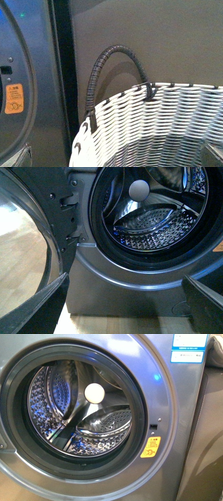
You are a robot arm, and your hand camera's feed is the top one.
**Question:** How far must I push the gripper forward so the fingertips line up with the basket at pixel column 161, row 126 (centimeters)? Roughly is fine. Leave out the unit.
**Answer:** 26

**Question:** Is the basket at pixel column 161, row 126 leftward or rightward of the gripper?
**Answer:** right

